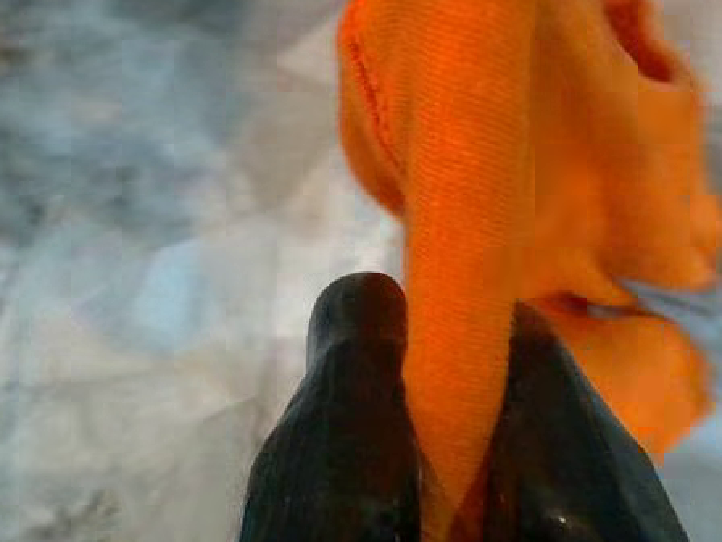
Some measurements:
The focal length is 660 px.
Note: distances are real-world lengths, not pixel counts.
Q1. need distance the point at column 294, row 262 to the point at column 215, row 52
Roughly is fine.
A1. 12 inches.

Q2. need distance the point at column 263, row 399 to the point at column 493, row 518
Roughly is fine.
A2. 31 inches.

Q3. need distance the point at column 89, row 310 to the point at column 252, row 413
Roughly is fine.
A3. 11 inches.

Q4. Check whether the distance from the camera to the point at column 215, row 52 is below 20 inches. (Y/N)
A4. N.

Q5. At what distance from the camera does the point at column 263, row 399 appear? Roughly is fine.
A5. 32 inches.

Q6. Checking: how far is the point at column 252, row 413 from my camera right now? Roughly is fine.
A6. 32 inches.

Q7. am i right that the point at column 493, row 518 is further from camera than the point at column 294, row 262
(Y/N)
A7. N.

Q8. closer one? the point at column 89, row 310 / the point at column 403, row 370
A8. The point at column 403, row 370.

